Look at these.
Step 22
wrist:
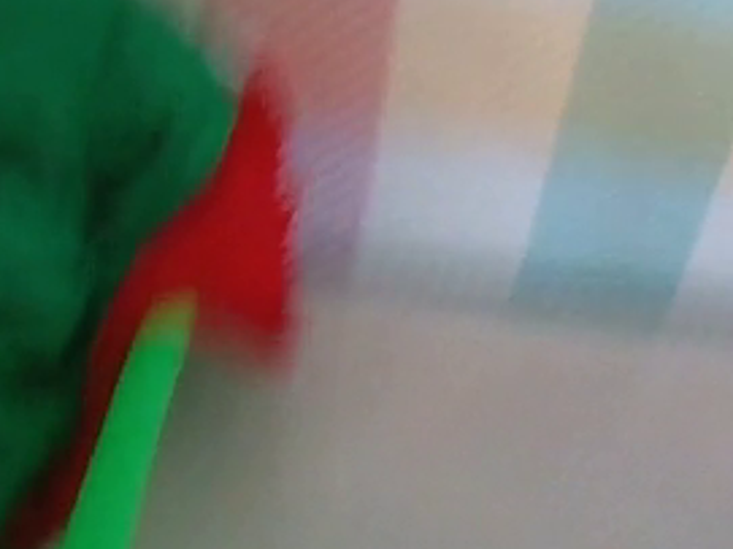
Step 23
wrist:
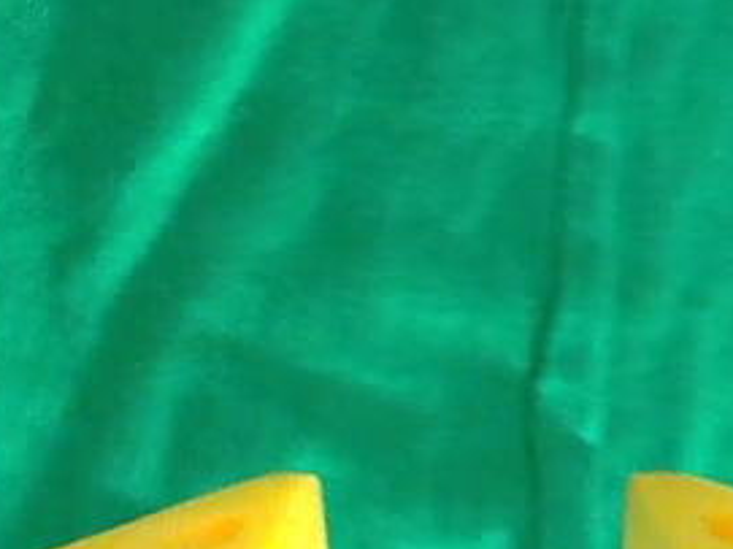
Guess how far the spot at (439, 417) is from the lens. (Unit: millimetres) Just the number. 170
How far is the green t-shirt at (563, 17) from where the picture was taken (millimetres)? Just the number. 165
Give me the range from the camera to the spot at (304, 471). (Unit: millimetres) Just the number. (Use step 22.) 460
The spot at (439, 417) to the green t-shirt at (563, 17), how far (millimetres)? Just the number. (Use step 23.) 66
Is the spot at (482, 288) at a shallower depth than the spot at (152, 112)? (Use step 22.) Nope
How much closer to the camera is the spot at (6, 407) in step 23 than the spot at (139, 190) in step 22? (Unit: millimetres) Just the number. 277
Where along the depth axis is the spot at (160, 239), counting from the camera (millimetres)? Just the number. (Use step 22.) 398
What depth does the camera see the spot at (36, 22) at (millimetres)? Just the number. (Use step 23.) 134
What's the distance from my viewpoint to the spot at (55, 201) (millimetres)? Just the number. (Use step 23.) 141
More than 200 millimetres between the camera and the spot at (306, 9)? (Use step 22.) Yep
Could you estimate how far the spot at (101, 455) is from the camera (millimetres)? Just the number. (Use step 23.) 149
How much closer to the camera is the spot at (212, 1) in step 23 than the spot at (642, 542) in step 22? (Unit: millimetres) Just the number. 312
